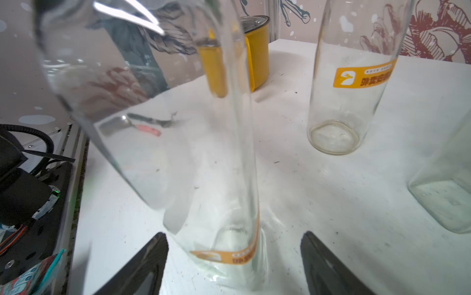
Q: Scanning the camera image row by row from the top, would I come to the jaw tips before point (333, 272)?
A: yes
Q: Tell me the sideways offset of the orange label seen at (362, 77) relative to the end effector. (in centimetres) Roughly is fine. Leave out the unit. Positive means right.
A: 12
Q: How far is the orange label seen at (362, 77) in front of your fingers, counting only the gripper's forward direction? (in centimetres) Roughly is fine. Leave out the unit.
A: 11
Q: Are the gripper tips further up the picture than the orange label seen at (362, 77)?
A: no
